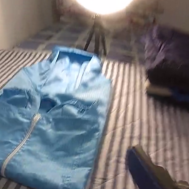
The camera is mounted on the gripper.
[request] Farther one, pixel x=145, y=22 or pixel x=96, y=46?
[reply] Pixel x=145, y=22 is deeper.
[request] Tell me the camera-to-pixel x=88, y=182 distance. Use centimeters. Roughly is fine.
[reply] It's roughly 33 cm from the lens.
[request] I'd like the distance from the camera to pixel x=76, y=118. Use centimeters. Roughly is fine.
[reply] Approximately 43 cm.
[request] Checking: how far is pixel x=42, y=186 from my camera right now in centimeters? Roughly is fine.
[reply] I'd estimate 30 cm.
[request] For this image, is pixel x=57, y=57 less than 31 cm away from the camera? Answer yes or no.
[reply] No.
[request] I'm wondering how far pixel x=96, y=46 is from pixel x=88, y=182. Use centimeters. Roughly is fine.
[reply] Straight line: 56 cm.
